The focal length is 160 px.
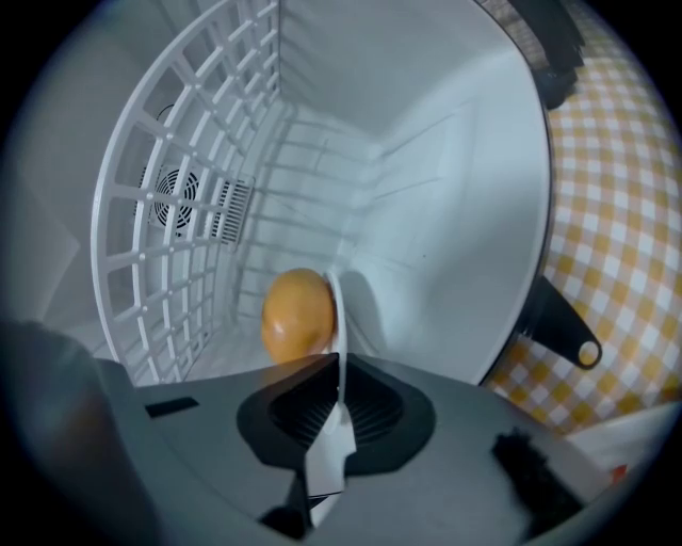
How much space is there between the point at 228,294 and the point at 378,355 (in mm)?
200

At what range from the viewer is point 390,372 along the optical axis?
0.07 metres

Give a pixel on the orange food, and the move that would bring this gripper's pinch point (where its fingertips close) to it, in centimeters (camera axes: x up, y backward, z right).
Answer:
(296, 312), offset (2.3, -0.7, -2.6)

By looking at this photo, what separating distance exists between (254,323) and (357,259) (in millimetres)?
172

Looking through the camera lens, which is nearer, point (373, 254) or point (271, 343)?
point (271, 343)

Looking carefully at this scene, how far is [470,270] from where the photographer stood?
68mm

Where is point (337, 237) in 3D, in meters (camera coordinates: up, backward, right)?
(0.045, -0.211, -0.006)

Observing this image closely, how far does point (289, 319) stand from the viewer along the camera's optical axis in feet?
0.37

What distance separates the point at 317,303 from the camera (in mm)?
119

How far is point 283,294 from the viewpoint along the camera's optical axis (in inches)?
4.60

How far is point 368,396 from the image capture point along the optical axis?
75mm

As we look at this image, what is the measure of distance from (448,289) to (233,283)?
0.23 meters

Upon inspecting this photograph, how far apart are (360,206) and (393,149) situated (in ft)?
0.27

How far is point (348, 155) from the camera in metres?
0.19

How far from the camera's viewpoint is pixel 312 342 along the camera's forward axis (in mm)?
116

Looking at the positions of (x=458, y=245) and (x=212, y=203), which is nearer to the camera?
(x=458, y=245)

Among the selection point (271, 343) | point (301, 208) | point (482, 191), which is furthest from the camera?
point (301, 208)

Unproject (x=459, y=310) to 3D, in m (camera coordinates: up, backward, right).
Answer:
(-0.020, -0.069, 0.059)
